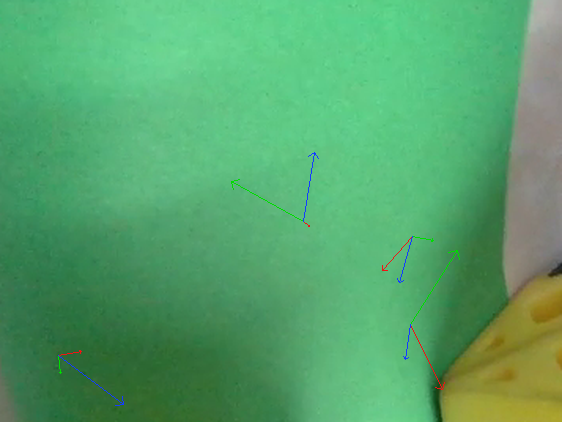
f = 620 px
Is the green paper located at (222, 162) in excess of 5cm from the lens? yep
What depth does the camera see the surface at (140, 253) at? Approximately 8.4cm.
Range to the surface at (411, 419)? It's roughly 11.4cm from the lens.
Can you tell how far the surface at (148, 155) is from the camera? I'd say 8.4cm.
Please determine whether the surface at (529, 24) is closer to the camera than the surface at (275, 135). nope
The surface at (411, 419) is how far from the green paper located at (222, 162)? approx 6.2cm
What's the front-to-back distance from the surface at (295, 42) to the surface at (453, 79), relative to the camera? Estimated 2.1cm.
